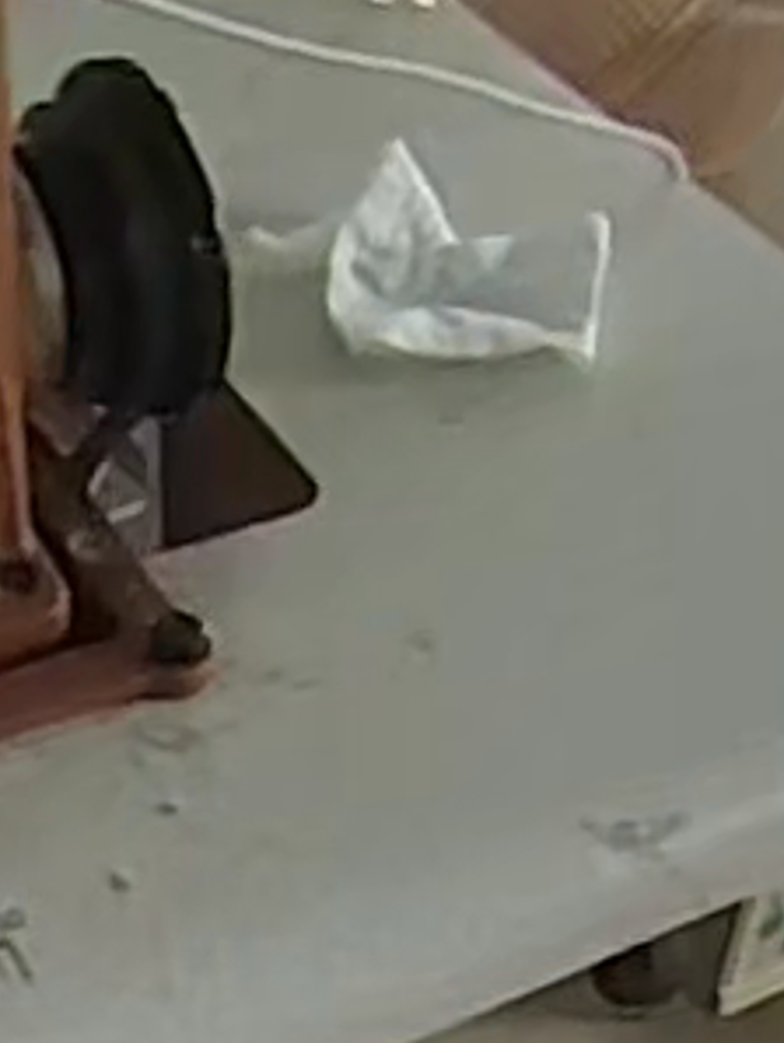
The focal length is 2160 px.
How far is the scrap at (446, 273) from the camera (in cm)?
65.5
